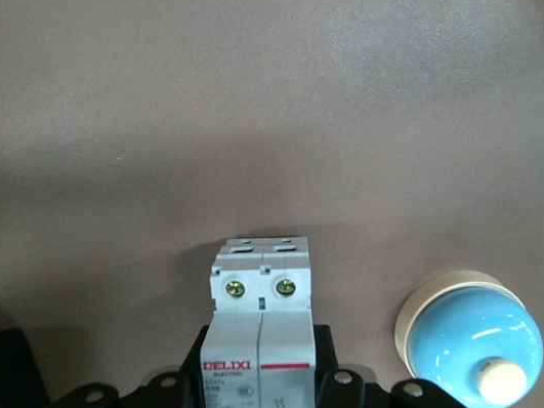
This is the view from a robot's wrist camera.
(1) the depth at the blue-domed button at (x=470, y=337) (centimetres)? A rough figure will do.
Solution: 16cm
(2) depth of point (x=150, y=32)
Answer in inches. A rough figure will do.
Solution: 6in
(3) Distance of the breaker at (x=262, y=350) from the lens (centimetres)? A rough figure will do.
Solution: 12cm
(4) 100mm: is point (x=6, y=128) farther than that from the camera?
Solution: yes
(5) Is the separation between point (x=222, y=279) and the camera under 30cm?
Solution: yes
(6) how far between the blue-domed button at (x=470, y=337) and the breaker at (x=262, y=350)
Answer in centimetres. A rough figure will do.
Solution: 9cm
